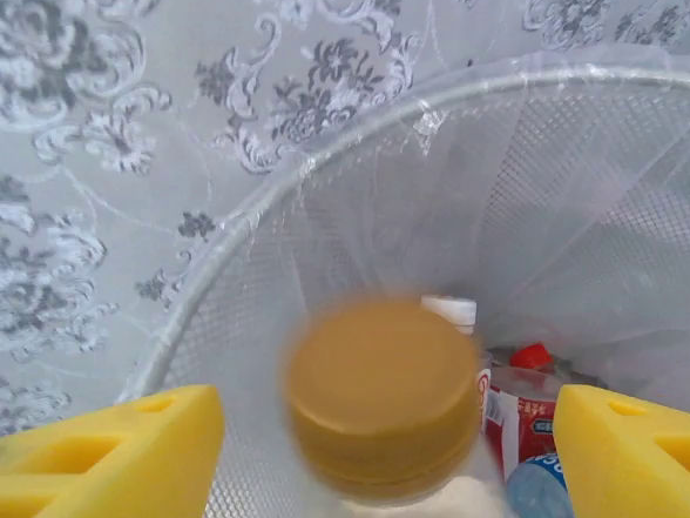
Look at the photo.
I want a half-size crop that includes the blue cap @ column 546, row 484. Which half do I discard, left or right? left
If the red-capped bottle @ column 521, row 408 were pushed a little toward the right edge of the frame, would it get farther from the centre? yes
Would a gripper starting at the right edge of the image have less or more risk of hitting the red-capped bottle @ column 521, row 408 than one at the left edge? more
